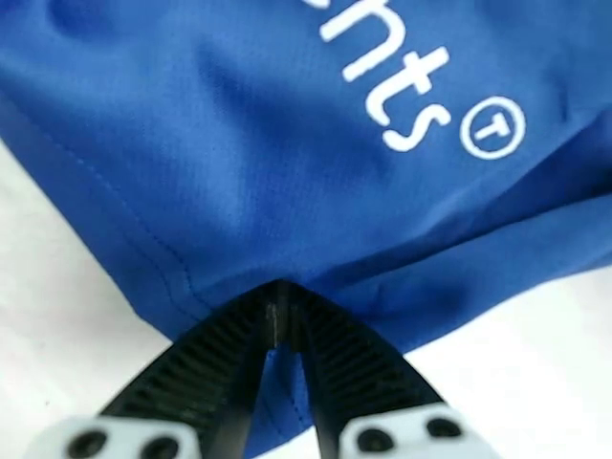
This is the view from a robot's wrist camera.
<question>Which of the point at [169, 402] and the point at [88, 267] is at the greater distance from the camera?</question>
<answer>point at [88, 267]</answer>
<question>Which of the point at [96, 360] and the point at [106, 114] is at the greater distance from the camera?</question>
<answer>point at [96, 360]</answer>
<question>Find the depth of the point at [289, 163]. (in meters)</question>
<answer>0.110</answer>
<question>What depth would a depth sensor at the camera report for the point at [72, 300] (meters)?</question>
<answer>0.109</answer>
